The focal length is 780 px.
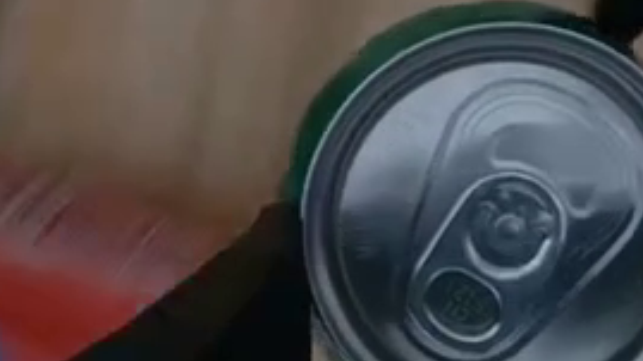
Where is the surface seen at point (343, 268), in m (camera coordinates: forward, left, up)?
(0.095, -0.003, -0.011)

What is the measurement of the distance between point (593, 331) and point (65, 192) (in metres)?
0.175

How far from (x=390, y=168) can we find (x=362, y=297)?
0.63 inches

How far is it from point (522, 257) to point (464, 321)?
10mm

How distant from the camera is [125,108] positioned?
0.265m

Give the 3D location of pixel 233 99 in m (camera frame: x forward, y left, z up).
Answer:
(0.261, 0.029, 0.027)

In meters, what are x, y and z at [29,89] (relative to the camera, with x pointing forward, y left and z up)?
(0.268, 0.096, 0.031)

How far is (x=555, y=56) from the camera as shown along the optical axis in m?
0.089

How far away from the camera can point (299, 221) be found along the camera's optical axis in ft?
0.331

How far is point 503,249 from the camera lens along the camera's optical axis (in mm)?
92

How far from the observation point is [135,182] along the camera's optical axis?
0.266 metres

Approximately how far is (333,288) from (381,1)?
0.573 ft

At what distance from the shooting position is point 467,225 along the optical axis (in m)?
0.093

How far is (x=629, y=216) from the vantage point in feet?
0.292

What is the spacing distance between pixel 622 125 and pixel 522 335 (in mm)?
28

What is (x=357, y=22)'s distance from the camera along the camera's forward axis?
0.836 ft

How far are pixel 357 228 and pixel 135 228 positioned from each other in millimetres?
139

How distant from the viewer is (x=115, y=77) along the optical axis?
265 millimetres

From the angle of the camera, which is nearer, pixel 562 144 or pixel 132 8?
pixel 562 144

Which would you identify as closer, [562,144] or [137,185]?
[562,144]
